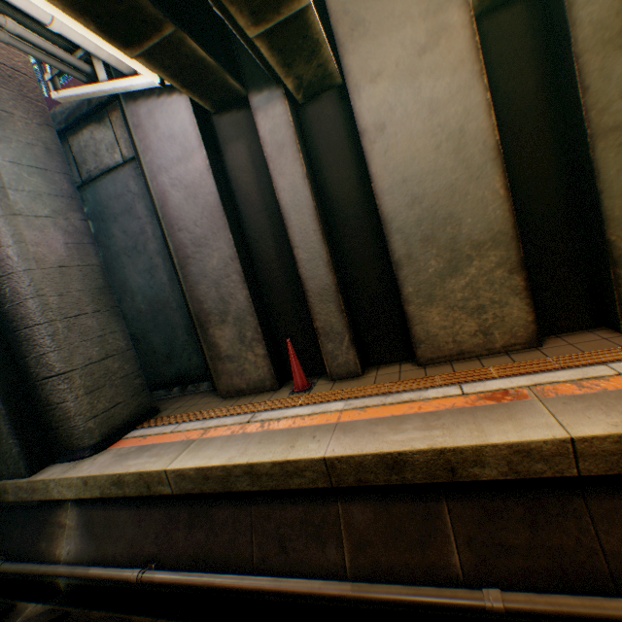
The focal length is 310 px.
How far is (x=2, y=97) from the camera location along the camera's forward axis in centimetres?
468

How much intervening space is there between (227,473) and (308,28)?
15.7 ft

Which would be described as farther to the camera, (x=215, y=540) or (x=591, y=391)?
(x=215, y=540)

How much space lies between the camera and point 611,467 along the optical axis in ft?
7.59

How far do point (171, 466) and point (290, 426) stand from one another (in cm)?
146

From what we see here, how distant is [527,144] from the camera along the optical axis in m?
3.92

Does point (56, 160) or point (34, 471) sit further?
point (56, 160)

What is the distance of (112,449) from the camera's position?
4742mm

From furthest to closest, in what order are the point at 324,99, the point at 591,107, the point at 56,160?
1. the point at 56,160
2. the point at 324,99
3. the point at 591,107

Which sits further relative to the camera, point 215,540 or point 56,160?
point 56,160

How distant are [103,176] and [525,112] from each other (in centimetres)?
745

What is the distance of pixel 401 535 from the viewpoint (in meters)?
2.80

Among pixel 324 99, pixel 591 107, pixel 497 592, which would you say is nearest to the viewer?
pixel 497 592

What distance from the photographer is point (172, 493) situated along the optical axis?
3.71 m

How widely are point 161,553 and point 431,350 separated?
4208 mm

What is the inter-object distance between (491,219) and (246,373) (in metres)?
4.30

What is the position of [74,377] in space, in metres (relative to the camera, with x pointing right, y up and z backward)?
(-3.59, -1.01, -4.72)

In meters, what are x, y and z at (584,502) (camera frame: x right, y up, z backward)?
(2.11, -1.48, -2.40)

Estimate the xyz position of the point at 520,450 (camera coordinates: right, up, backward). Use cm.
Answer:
(167, -111, -248)

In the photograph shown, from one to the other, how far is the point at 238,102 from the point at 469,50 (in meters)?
3.24

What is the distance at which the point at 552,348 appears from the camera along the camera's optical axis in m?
3.85

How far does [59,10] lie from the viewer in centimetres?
279

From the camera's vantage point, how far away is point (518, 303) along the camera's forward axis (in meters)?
3.98
